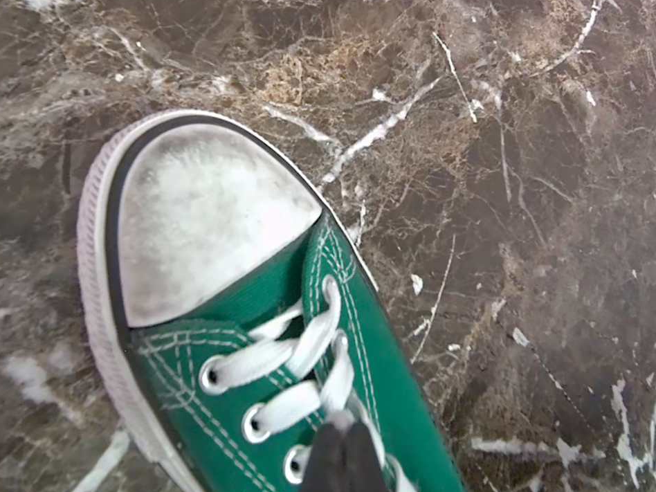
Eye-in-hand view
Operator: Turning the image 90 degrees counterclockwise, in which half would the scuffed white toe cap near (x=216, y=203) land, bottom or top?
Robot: bottom
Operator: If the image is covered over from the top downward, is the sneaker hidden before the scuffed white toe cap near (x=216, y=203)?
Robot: no
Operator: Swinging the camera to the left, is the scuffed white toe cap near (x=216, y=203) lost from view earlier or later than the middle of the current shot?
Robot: later
